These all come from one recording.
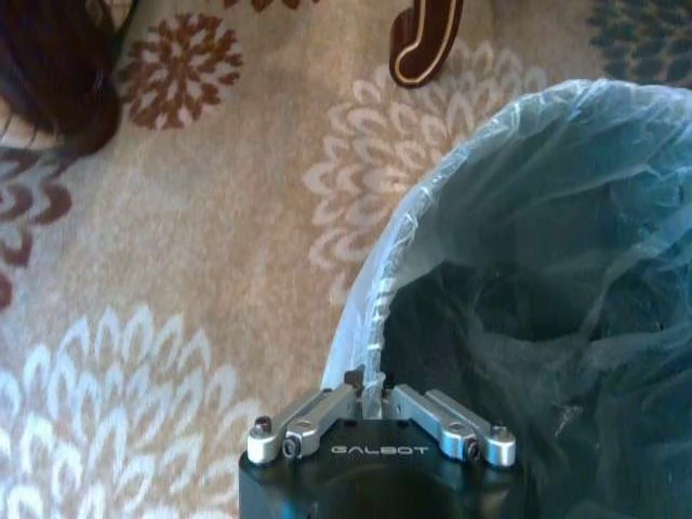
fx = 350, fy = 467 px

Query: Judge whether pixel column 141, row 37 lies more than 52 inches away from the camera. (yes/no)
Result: no
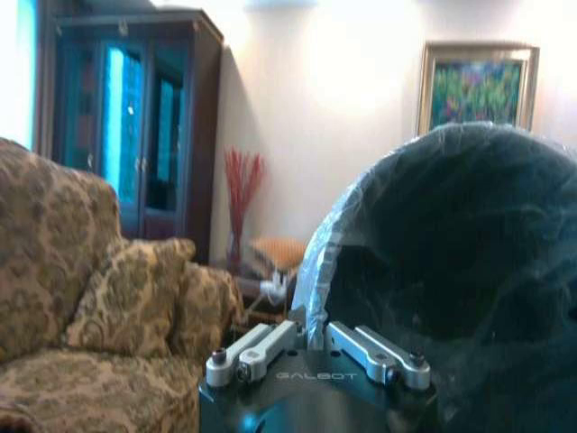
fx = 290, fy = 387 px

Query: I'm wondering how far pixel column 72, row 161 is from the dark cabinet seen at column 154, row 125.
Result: Straight-line distance, the dark cabinet seen at column 154, row 125 to pixel column 72, row 161: 38.2 inches.
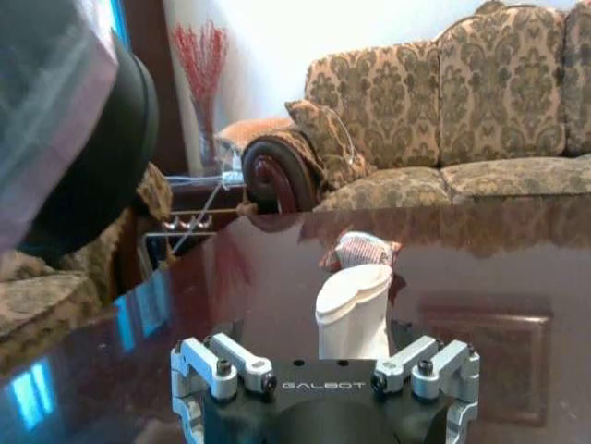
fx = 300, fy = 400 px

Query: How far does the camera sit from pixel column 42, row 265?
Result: The distance between the camera and pixel column 42, row 265 comes out to 33.6 inches.
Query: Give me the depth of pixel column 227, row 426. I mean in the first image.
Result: From where the picture was taken, pixel column 227, row 426 is about 16.7 inches away.
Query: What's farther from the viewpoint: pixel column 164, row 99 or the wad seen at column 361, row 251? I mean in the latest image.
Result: Out of pixel column 164, row 99 and the wad seen at column 361, row 251, the one further from the camera is pixel column 164, row 99.
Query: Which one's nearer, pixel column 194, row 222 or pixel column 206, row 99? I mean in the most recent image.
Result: In the comparison between pixel column 194, row 222 and pixel column 206, row 99, the closer to the camera is pixel column 194, row 222.
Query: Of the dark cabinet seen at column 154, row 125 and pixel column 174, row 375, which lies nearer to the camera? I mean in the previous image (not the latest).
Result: Of pixel column 174, row 375 and the dark cabinet seen at column 154, row 125, the one nearer the lens is pixel column 174, row 375.
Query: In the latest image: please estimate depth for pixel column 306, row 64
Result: Pixel column 306, row 64 sits 80.4 inches from the camera.
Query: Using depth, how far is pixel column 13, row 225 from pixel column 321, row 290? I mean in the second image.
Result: Going straight from pixel column 13, row 225 to pixel column 321, row 290 covers 53.0 inches.
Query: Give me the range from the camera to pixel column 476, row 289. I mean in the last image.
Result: Relative to the camera, pixel column 476, row 289 sits at a depth of 14.4 inches.
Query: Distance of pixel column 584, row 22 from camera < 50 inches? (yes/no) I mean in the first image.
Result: yes
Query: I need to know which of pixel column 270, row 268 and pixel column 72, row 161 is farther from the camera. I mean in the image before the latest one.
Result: Of pixel column 270, row 268 and pixel column 72, row 161, the more distant from the viewpoint is pixel column 72, row 161.
